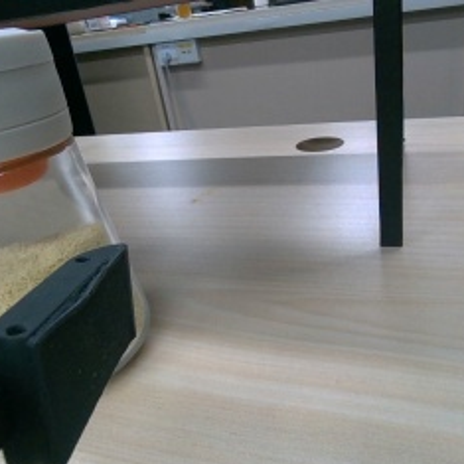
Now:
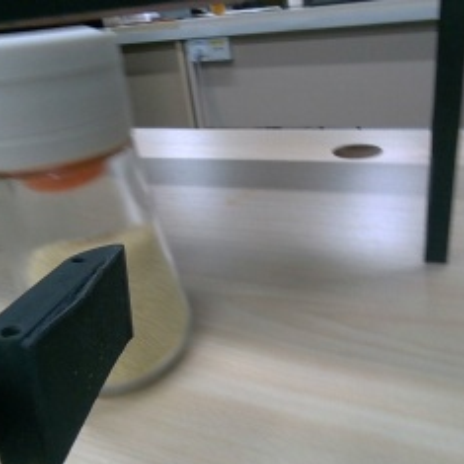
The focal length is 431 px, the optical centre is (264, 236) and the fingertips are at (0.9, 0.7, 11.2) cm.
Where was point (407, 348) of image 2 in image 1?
[363, 329]
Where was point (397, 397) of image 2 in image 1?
[352, 376]
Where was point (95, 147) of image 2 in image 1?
[36, 146]
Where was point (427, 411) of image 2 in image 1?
[381, 387]
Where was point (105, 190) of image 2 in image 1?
[50, 190]
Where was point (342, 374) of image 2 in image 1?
[299, 357]
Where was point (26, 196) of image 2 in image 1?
out of view
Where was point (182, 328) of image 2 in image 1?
[141, 325]
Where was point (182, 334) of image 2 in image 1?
[141, 331]
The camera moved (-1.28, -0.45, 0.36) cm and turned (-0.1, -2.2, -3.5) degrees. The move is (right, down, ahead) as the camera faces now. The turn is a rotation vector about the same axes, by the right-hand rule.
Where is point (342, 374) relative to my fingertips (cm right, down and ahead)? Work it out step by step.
Match in image 1: (299, 357)
Lens distortion: small
Corrected for the turn = (299, 357) rotated by (0.1, 2.2, 3.5) degrees = (308, 359)
Disparity in x = 308 - 342 = -34 px
Pixels from centre = 308 - 264 = 44 px
Depth = (focal length * move right - pixels from centre * move ahead) / disparity = (431 * (-1.28) - 44 * 0.36) / (-34) = (-551.68 - 15.84) / (-34) = -567.52 / (-34) = 16.7 cm
Right of the camera = (x - centre x) * depth / focal length = (342 - 264) * 16.7 / 431 = 3.0 cm
Down from the camera = (y - centre y) * depth / focal length = (374 - 236) * 16.7 / 431 = 5.3 cm
Offset = (right, down, depth) - fingertips = (3.0, 5.3, 16.7) - (0.9, 0.7, 11.2) = (2.1, 4.6, 5.5) cm
Would closing now pinch that exact spot? no
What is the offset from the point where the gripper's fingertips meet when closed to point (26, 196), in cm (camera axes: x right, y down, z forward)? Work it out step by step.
Match in image 1: out of view, so can't triangulate
Depth: about 12.9 cm
Right of the camera = (x - centre x) * depth / focal length = (26 - 264) * 12.9 / 431 = -7.1 cm
Down from the camera = (y - centre y) * depth / focal length = (196 - 236) * 12.9 / 431 = -1.2 cm
Offset = (right, down, depth) - fingertips = (-7.1, -1.2, 12.9) - (0.9, 0.7, 11.2) = (-8.0, -1.9, 1.7) cm
Would closing now pinch that exact spot? no
